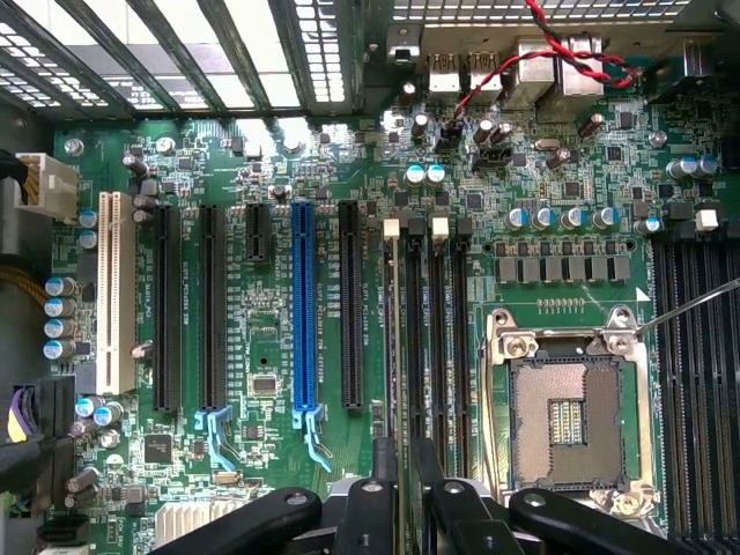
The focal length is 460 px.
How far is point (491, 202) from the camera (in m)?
0.211
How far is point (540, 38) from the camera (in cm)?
18.5
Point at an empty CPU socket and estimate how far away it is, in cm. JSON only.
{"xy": [575, 417], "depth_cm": 20.4}
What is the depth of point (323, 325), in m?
0.207
